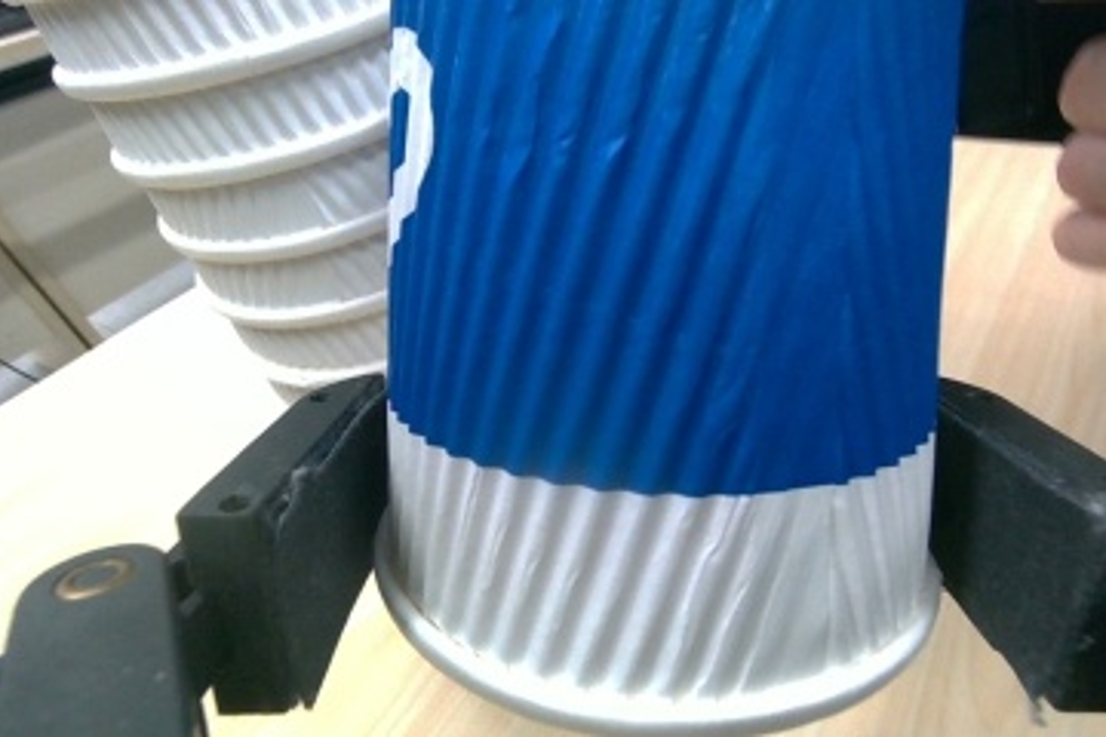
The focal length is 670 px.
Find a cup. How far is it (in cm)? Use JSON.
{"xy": [665, 305], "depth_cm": 5.5}
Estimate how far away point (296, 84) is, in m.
0.104
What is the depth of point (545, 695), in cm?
6.1
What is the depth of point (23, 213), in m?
1.342
